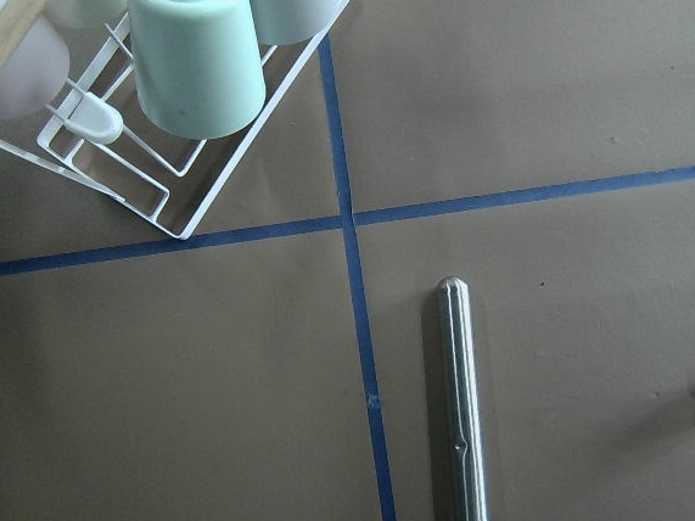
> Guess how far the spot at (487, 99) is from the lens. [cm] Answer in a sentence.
By my estimate, the spot at (487, 99) is 42.4 centimeters from the camera.
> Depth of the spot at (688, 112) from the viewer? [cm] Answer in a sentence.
Relative to the camera, the spot at (688, 112) sits at a depth of 41.7 centimeters.
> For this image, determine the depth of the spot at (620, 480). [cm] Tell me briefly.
The spot at (620, 480) is at a depth of 39.9 centimeters.
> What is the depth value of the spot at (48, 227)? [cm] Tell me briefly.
The scene depth at the spot at (48, 227) is 42.8 centimeters.
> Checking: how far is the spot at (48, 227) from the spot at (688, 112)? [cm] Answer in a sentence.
distance from the spot at (48, 227) to the spot at (688, 112) is roughly 48.5 centimeters
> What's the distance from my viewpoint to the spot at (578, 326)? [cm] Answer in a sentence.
From where the picture was taken, the spot at (578, 326) is about 40.8 centimeters away.
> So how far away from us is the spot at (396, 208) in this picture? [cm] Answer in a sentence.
Seen from the camera, the spot at (396, 208) lies at a depth of 42.1 centimeters.
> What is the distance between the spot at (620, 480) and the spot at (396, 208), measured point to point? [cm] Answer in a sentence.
In the real scene, the spot at (620, 480) and the spot at (396, 208) are separated by 25.5 centimeters, point to point.
